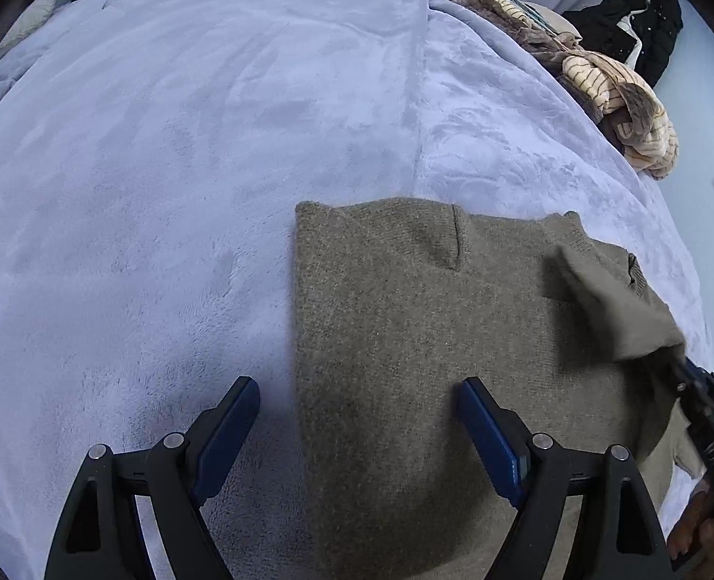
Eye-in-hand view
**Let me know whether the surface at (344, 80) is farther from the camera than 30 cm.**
no

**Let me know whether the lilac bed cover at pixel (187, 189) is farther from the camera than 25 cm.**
no

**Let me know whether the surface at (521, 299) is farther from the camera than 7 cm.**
yes

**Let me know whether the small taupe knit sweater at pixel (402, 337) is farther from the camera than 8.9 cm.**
yes

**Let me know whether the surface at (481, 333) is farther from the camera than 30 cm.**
no

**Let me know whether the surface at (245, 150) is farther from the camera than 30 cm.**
no

